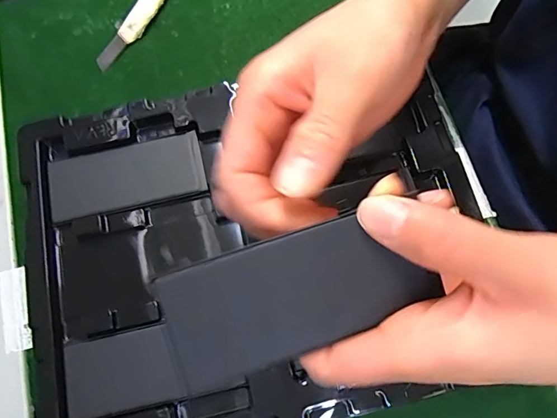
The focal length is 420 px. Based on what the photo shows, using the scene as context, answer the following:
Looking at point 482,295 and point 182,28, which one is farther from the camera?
point 182,28

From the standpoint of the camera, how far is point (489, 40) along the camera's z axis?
11.96 inches

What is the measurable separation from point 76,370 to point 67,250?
0.072 metres

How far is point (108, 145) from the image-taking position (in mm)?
280

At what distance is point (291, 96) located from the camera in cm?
17.6

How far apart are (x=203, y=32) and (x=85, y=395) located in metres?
0.254

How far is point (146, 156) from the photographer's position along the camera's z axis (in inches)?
11.12

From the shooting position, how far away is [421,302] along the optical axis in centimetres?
15.4

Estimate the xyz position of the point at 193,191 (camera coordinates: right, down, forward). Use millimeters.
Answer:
(-55, -11, 274)

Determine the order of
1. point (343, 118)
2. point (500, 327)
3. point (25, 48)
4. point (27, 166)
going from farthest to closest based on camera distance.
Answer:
point (25, 48) → point (27, 166) → point (343, 118) → point (500, 327)

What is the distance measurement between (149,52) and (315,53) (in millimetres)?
180

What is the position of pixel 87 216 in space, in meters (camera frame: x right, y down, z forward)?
(-0.121, 0.005, 0.268)

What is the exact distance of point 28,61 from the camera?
0.999 ft

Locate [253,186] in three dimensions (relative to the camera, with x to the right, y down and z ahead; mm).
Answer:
(-10, -9, 173)

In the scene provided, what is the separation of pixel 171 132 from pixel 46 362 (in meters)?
0.159

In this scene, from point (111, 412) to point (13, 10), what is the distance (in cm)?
29.3

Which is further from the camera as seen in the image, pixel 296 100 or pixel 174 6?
pixel 174 6

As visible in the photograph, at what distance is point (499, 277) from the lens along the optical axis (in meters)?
0.133

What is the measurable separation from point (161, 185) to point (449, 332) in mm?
198

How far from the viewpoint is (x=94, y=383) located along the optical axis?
0.795ft

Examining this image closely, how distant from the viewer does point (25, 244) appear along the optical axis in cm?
26.8

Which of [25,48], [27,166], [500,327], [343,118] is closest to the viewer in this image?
[500,327]

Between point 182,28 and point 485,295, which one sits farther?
point 182,28
